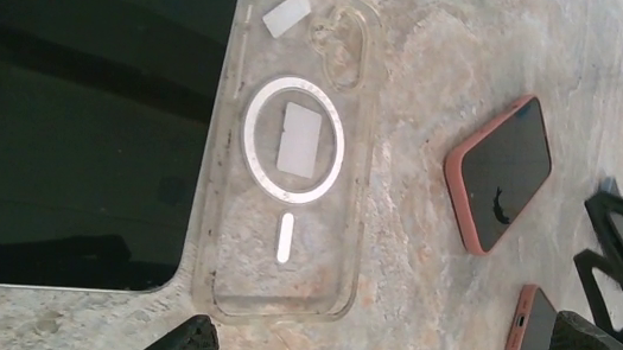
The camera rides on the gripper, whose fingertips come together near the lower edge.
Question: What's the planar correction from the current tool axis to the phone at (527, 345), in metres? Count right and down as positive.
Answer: (0.111, 0.199)

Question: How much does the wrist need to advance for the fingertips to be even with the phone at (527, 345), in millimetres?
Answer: 183

